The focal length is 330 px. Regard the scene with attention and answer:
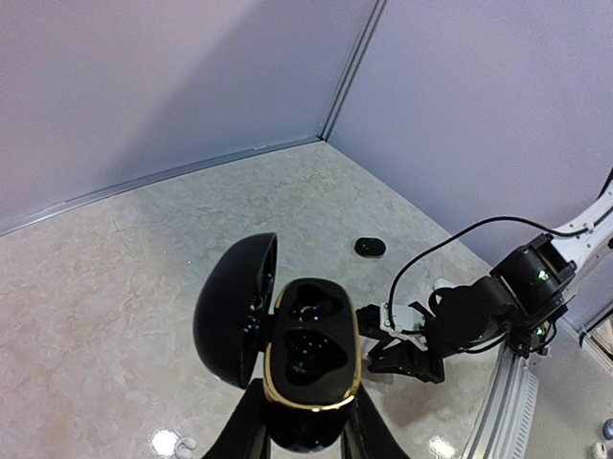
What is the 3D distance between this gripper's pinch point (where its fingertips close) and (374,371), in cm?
37.3

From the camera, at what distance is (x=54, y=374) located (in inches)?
10.75

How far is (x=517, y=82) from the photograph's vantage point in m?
0.633

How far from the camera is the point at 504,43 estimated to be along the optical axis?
61.6 cm

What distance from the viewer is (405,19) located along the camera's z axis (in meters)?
0.752

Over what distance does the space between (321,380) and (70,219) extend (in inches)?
21.20

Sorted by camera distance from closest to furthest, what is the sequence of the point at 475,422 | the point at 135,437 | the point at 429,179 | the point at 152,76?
the point at 135,437 < the point at 475,422 < the point at 152,76 < the point at 429,179

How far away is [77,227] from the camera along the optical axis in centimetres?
43.6

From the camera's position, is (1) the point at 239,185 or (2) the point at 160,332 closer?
(2) the point at 160,332

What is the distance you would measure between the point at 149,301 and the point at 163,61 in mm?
387

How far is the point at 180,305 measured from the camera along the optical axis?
0.415 m

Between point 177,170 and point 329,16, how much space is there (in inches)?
20.35

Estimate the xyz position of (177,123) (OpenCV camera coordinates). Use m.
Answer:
(-0.246, -0.199, 0.585)

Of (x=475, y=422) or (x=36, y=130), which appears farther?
(x=475, y=422)

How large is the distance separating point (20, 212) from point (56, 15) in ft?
1.055

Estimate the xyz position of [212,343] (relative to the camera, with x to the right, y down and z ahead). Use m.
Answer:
(-0.024, 0.031, 0.080)

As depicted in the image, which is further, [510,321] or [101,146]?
[101,146]

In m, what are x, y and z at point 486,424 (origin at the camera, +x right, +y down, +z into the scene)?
(0.296, 0.324, 0.405)

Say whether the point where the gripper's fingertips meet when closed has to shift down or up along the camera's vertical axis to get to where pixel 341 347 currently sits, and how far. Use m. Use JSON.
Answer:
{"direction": "up", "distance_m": 0.022}

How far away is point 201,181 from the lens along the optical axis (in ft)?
2.078

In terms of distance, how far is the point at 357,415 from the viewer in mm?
70

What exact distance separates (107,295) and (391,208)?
2.168ft

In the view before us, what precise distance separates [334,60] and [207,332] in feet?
2.941

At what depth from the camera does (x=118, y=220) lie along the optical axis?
48.0 centimetres

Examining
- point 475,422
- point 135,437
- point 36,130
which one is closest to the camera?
point 135,437

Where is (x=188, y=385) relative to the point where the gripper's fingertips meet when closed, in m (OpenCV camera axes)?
(-0.136, 0.136, 0.243)

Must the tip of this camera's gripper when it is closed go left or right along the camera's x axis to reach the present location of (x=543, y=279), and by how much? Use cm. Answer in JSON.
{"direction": "right", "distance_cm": 26.1}
